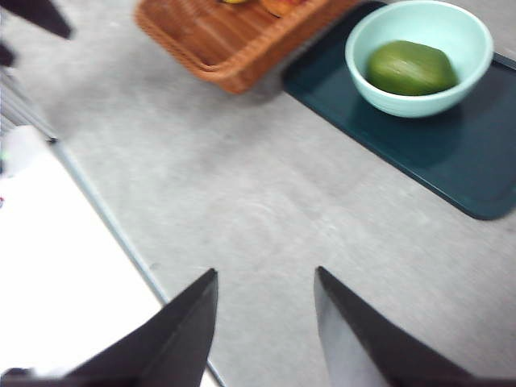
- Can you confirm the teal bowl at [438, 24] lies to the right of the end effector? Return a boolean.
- True
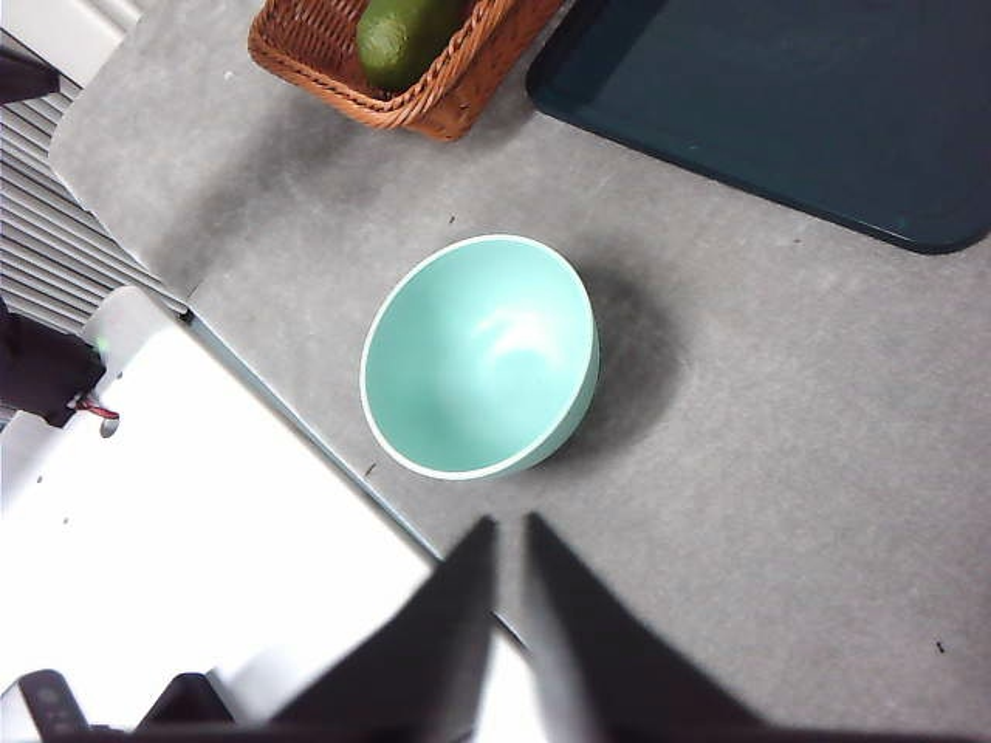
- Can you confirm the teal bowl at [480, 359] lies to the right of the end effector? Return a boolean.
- False
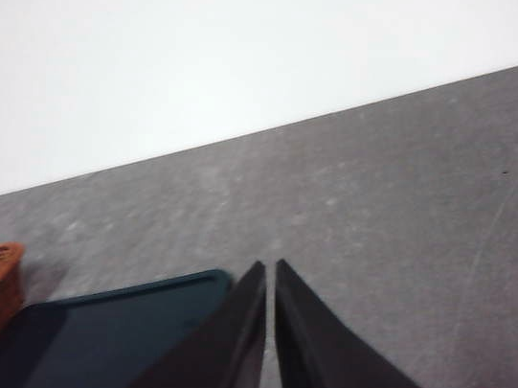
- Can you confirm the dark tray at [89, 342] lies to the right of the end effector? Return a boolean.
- False
